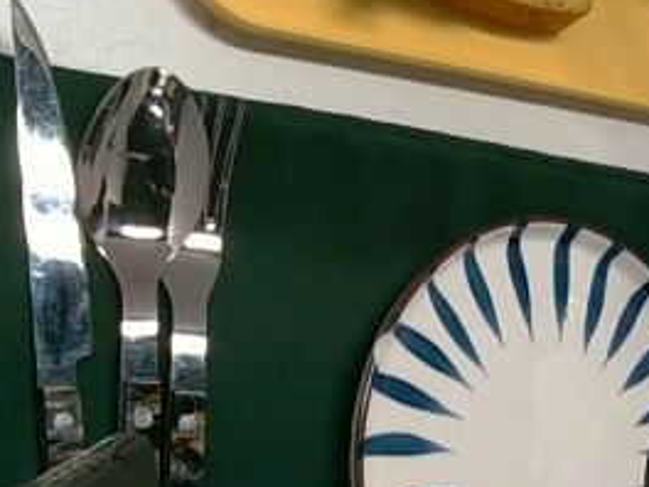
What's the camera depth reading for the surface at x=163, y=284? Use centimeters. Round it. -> 32 cm
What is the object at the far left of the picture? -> It is a knife with a shiny metal blade.
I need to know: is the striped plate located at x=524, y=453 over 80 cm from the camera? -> nope
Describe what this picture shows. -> A knife, a spoon and a fork lie side by side on a dark green cloth, with a white plate with blue stripes to the right and part of a yellow tray at the top.
